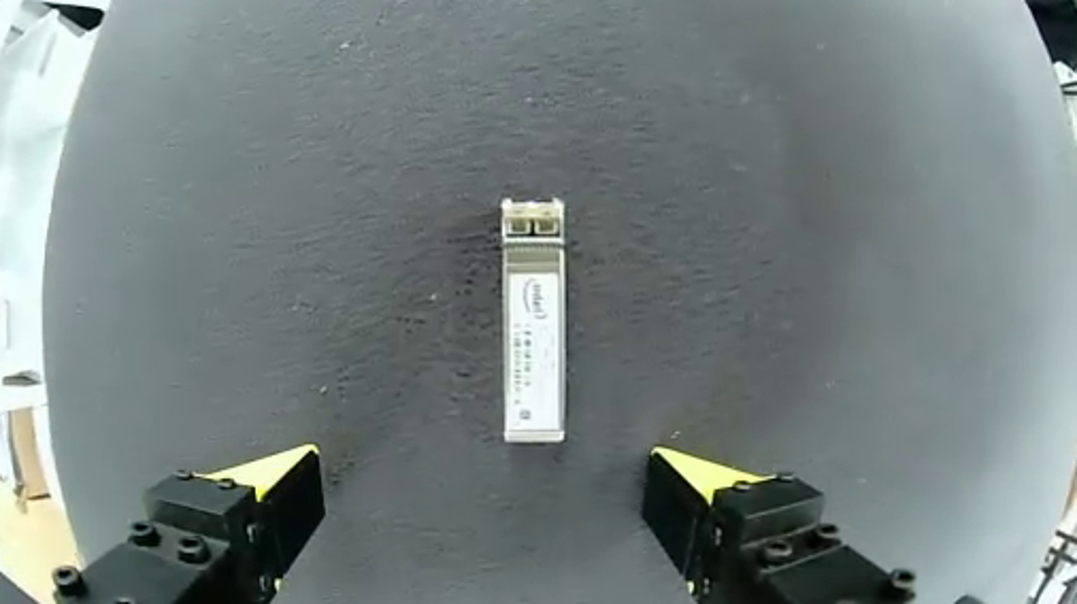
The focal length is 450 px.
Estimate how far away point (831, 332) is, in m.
0.100
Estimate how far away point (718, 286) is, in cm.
10.4
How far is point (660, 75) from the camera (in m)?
0.108
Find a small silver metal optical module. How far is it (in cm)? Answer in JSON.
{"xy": [533, 320], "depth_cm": 10.0}
